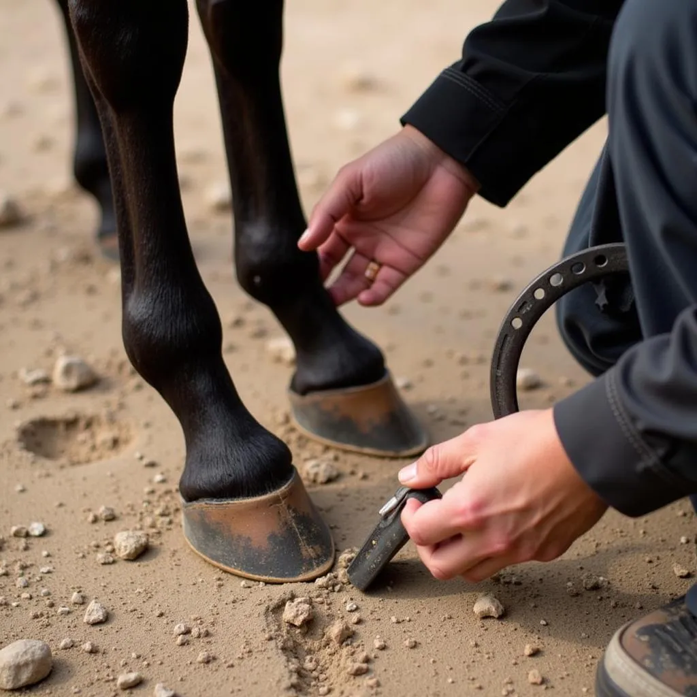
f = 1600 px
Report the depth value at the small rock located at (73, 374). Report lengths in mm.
1344 mm

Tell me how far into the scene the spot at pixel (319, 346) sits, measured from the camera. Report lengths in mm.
1228 mm

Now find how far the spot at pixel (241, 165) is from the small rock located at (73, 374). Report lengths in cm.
26.8 cm

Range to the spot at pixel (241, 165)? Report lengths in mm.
1189 mm

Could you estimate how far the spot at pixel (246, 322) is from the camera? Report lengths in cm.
146.5 cm

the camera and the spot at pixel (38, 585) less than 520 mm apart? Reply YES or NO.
NO

